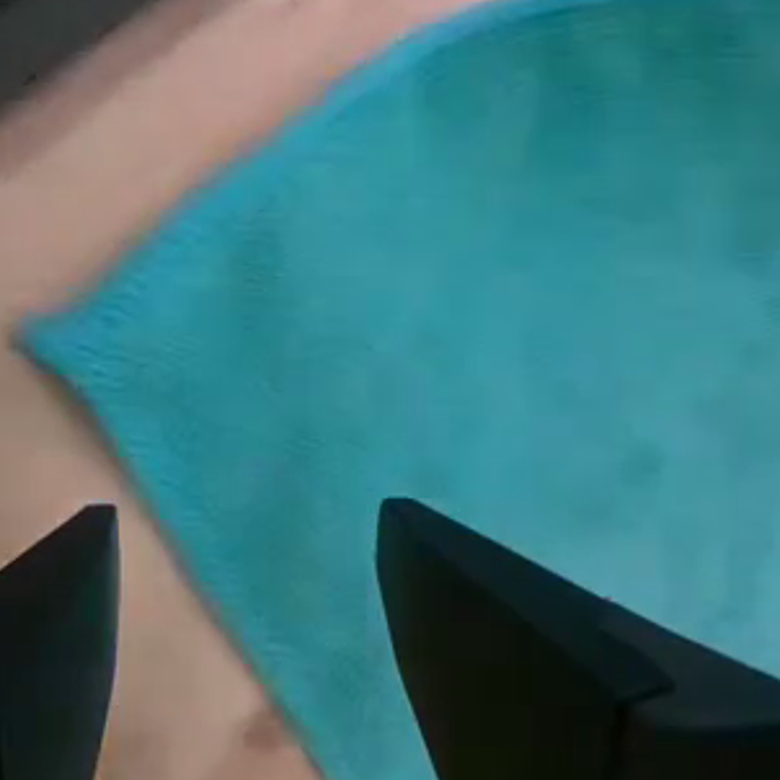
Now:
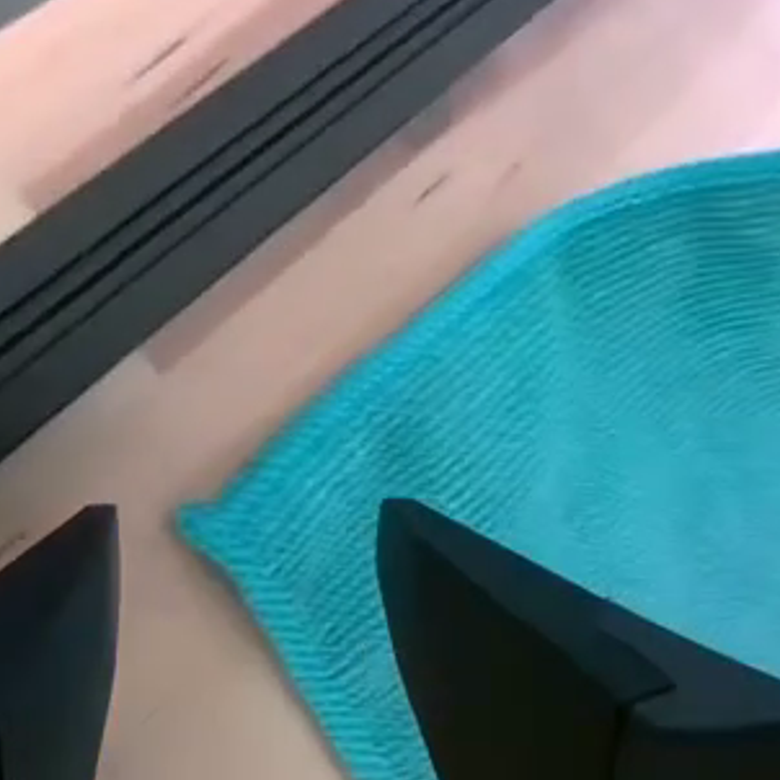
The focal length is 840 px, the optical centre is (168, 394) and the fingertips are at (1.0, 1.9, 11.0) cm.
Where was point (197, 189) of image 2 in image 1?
out of view
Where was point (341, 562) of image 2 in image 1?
[195, 377]
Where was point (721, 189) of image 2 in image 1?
[574, 12]
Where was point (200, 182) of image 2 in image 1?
out of view
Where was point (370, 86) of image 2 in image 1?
out of view
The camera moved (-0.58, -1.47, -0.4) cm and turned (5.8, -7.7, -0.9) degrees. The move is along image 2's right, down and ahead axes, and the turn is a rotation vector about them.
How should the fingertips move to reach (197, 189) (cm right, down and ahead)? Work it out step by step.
Match in image 1: out of view, so can't triangulate
Depth ≈ 11.2 cm
Right of the camera = (x - centre x) * depth / focal length = (197 - 168) * 11.2 / 840 = 0.4 cm
Down from the camera = (y - centre y) * depth / focal length = (189 - 394) * 11.2 / 840 = -2.7 cm
Offset = (right, down, depth) - fingertips = (0.4, -2.7, 11.2) - (1.0, 1.9, 11.0) = (-0.6, -4.6, 0.2) cm
Between the fingers? no
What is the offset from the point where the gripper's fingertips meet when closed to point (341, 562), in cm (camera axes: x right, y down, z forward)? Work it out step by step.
Match in image 1: (195, 377)
Lens distortion: small
With the camera's turn undone = (195, 377) rotated by (-5.8, 7.7, 0.9) degrees = (309, 464)
Shift in y = 464 - 562 = -98 px
Pixels from centre = 464 - 394 = 70 px
Depth = (focal length * move down - pixels from centre * move ahead) / shift = (840 * (-1.47) - 70 * (-0.4)) / (-98) = (-1234.8 - (-28)) / (-98) = -1206.8 / (-98) = 12.3 cm
Right of the camera = (x - centre x) * depth / focal length = (341 - 168) * 12.3 / 840 = 2.5 cm
Down from the camera = (y - centre y) * depth / focal length = (562 - 394) * 12.3 / 840 = 2.5 cm
Offset = (right, down, depth) - fingertips = (2.5, 2.5, 12.3) - (1.0, 1.9, 11.0) = (1.5, 0.6, 1.3) cm
Between the fingers? maybe
